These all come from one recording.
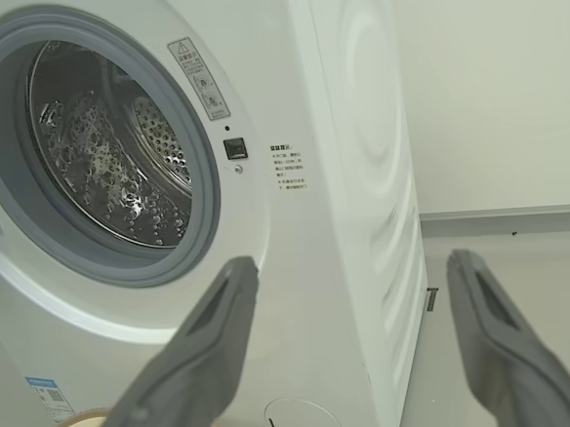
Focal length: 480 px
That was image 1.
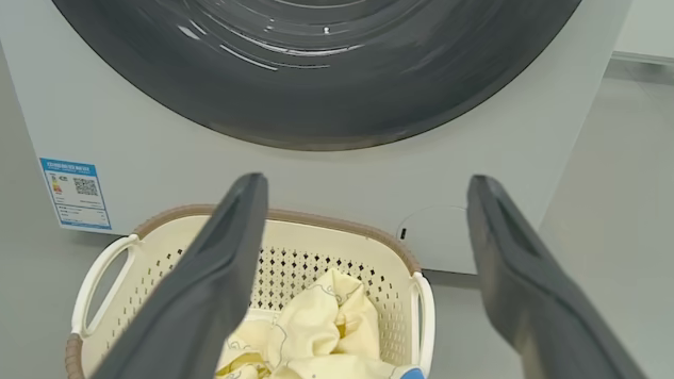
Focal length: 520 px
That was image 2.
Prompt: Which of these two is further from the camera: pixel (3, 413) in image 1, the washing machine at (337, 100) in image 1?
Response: pixel (3, 413) in image 1

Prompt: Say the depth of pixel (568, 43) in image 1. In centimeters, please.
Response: 88.8

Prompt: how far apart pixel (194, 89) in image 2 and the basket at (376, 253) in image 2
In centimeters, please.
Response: 24.8

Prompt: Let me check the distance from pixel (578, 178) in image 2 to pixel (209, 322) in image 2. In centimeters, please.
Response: 91.3

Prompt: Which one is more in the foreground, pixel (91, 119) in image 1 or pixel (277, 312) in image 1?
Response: pixel (277, 312) in image 1

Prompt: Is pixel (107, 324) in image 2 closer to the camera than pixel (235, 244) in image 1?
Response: Yes

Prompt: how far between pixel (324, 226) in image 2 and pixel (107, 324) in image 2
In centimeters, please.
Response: 21.9

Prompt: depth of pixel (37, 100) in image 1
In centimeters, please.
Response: 67.9

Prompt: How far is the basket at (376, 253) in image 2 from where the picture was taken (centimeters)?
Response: 56.2

